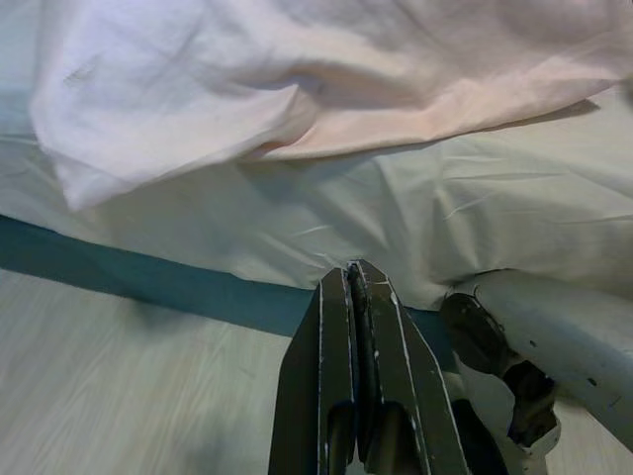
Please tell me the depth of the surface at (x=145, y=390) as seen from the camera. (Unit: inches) 24.1 in.
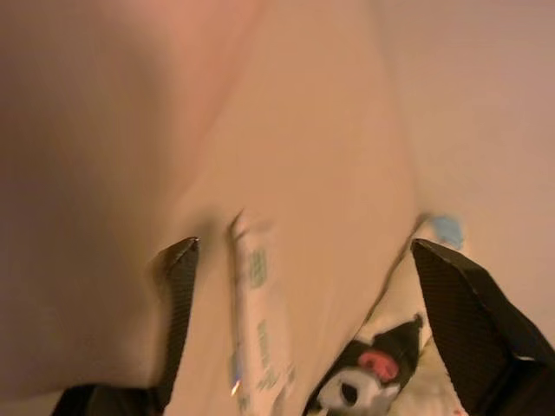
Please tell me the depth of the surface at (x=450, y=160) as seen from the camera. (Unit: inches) 30.7 in.
